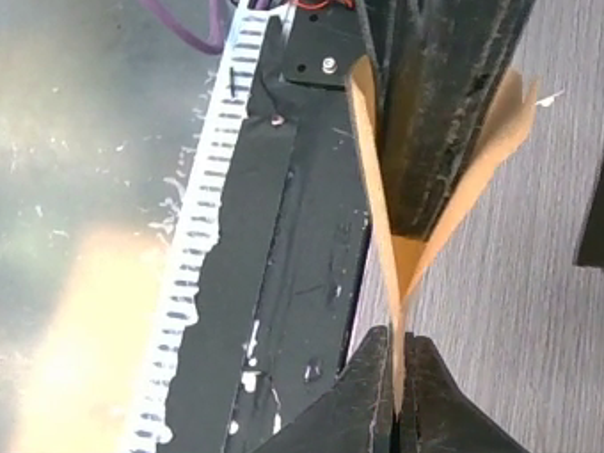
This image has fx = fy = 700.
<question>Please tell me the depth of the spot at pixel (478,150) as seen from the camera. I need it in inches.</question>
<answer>about 4.4 inches</answer>
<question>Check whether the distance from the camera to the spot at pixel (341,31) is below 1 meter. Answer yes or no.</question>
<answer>yes</answer>
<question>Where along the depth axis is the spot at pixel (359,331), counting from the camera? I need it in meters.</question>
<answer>about 0.434 meters</answer>
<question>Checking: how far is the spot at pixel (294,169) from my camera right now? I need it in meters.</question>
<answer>about 0.477 meters</answer>
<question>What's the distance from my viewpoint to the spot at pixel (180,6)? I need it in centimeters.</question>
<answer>about 54.2 centimeters</answer>
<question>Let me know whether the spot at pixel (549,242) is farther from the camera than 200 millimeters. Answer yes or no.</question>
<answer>yes</answer>
